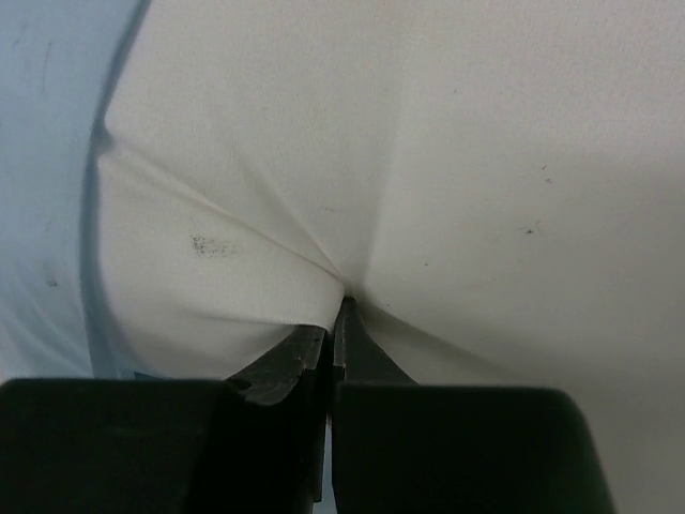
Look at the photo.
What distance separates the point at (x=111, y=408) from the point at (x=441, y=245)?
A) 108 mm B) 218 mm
A
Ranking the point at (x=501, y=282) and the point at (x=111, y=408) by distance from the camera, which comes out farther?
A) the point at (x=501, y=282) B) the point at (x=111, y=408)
A
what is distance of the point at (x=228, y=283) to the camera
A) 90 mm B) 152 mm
B
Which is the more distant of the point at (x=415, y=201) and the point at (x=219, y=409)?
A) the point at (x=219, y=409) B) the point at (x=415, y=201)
B
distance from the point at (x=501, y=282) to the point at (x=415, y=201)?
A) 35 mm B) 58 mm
A
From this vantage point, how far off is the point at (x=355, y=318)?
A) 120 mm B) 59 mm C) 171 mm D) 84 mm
A
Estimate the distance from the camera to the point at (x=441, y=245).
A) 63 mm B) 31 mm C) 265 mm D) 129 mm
D
